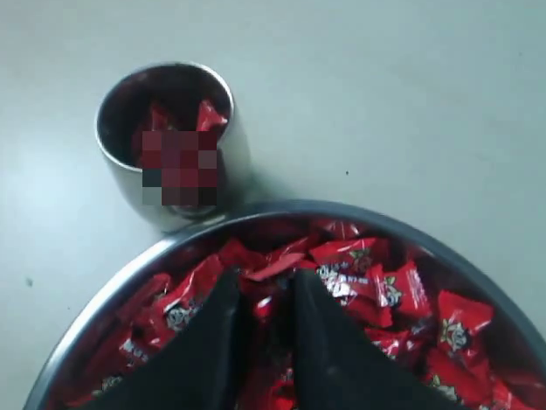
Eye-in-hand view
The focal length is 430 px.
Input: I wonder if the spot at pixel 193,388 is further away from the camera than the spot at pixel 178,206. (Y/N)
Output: N
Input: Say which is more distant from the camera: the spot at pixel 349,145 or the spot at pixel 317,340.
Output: the spot at pixel 349,145
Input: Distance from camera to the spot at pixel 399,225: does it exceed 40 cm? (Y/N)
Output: N
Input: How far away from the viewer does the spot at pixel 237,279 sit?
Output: 11 cm
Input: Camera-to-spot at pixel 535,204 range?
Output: 26 cm
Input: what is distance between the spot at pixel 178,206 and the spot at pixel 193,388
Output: 16 cm
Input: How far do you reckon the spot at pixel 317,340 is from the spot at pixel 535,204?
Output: 23 cm
